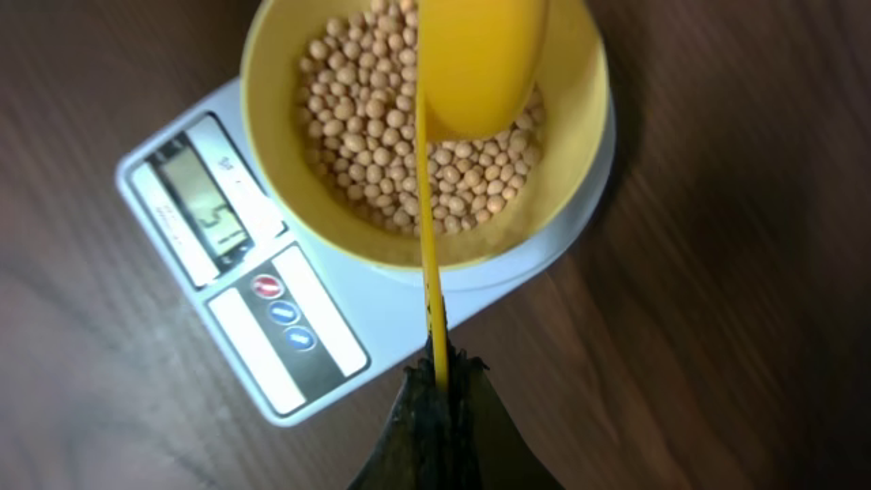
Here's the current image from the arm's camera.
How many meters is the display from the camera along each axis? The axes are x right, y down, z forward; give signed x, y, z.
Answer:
(-0.101, -0.009, 0.207)
